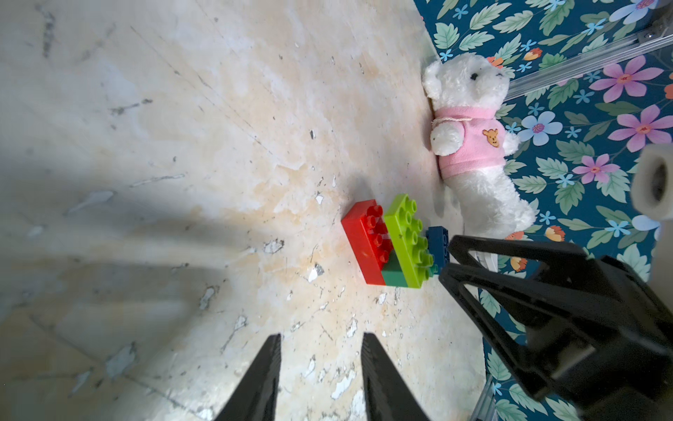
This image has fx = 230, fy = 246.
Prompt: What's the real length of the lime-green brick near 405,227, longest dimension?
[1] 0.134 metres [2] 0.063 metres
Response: 2

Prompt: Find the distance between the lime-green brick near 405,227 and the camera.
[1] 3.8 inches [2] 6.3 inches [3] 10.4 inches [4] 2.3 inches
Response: 2

